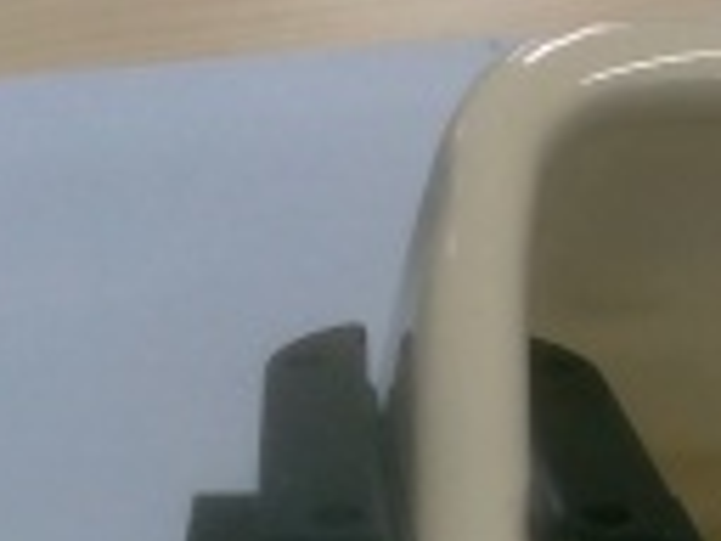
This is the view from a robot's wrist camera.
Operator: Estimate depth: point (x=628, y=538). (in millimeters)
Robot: About 80mm.
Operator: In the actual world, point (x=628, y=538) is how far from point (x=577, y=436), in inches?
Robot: About 0.6in.
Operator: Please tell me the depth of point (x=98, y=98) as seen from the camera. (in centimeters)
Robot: About 22.1cm.
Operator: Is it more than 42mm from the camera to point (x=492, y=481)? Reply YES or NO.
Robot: YES.
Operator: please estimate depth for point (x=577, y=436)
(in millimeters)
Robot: About 93mm.
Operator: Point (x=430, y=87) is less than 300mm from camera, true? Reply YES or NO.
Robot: YES.
